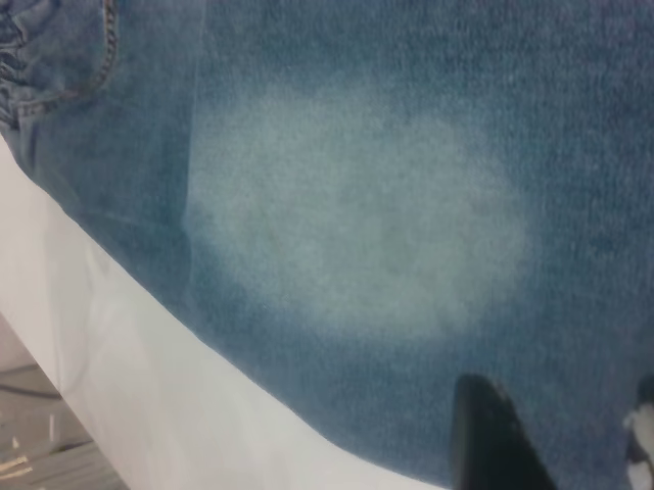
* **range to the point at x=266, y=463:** 12.9 inches.
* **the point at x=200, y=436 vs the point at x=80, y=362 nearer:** The point at x=200, y=436.
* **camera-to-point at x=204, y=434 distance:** 14.7 inches.
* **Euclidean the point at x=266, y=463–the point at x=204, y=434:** 2.4 inches.
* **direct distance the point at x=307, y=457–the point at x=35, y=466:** 49.6 inches.
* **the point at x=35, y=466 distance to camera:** 52.9 inches.
